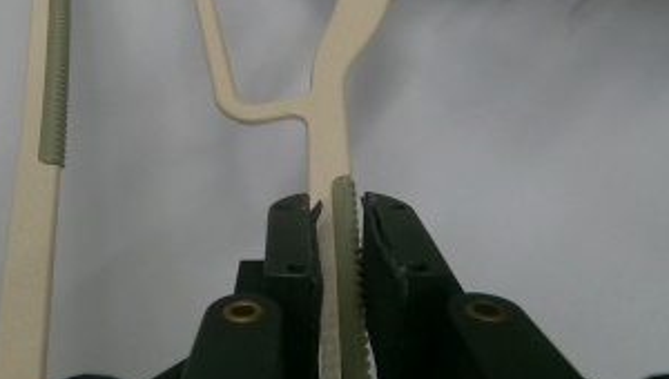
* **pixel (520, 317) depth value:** 6.9 centimetres.
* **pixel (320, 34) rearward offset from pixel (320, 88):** 7.3 centimetres.
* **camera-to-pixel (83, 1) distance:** 19.5 centimetres.
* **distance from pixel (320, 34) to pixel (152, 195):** 8.9 centimetres.
